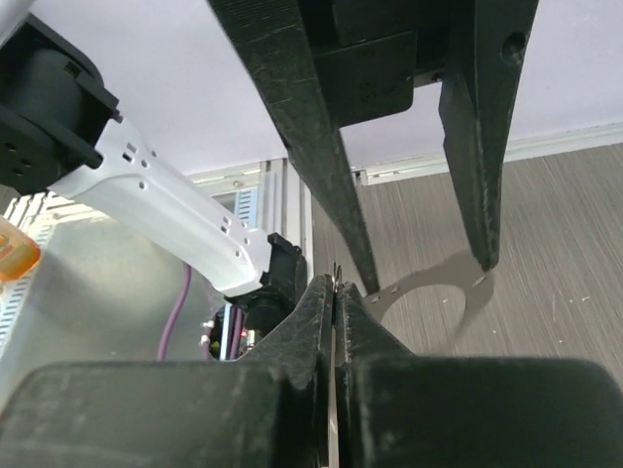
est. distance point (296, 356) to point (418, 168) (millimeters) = 644
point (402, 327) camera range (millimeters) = 526
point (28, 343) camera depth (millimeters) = 648
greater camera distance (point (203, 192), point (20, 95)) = point (203, 192)
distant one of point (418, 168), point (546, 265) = point (418, 168)
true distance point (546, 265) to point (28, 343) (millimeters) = 732
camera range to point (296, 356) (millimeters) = 82
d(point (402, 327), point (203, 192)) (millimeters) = 289
